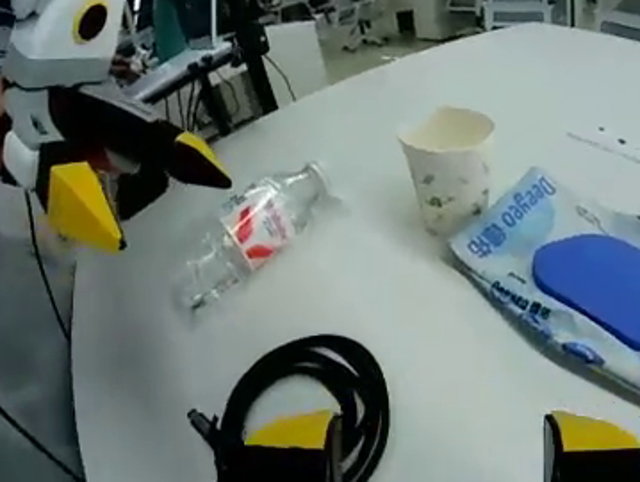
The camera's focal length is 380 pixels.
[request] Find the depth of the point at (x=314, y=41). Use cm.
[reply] About 189.9 cm.
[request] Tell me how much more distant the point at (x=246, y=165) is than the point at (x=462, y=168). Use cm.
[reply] Around 27.6 cm, I think.
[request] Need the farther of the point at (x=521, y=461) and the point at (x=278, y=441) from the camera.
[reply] It would be the point at (x=521, y=461).
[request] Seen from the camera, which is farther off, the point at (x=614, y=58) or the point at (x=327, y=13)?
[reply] The more distant is the point at (x=327, y=13).
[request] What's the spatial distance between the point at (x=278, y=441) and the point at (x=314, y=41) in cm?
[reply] About 214.1 cm, straight-line.
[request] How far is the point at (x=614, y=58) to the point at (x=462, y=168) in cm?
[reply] About 61.2 cm, straight-line.
